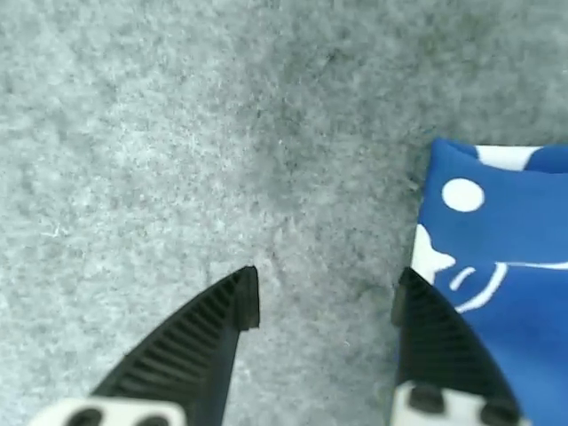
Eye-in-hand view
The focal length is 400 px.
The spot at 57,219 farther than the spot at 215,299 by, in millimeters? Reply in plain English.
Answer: My estimate is 24 millimeters.
